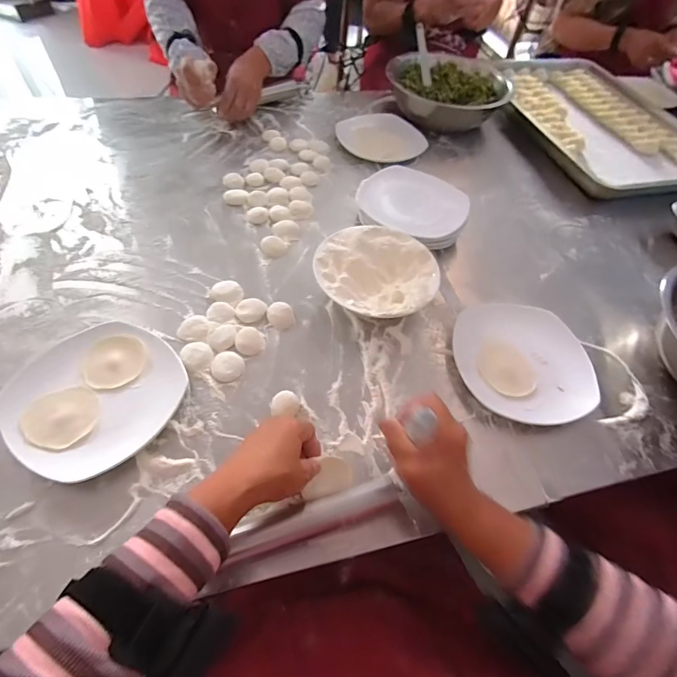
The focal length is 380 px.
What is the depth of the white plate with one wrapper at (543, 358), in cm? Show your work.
Edges: (455, 364), (592, 364)
Physical span ≈ 18.5 cm
Apparent span = 592 - 455 = 137 px
Depth = focal length · physical span / apparent span = 380 · 18.5 / 137 = 51.3 cm
